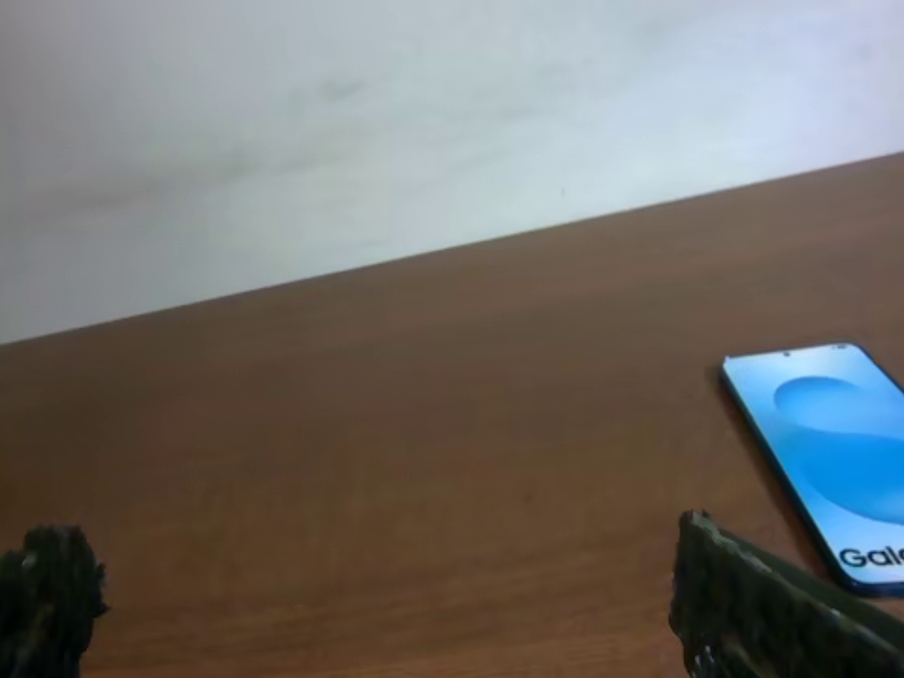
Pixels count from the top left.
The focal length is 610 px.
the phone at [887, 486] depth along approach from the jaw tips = 14.2 centimeters
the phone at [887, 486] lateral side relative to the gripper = Right
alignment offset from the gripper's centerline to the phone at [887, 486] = Right by 22.2 centimeters / down by 10.4 centimeters
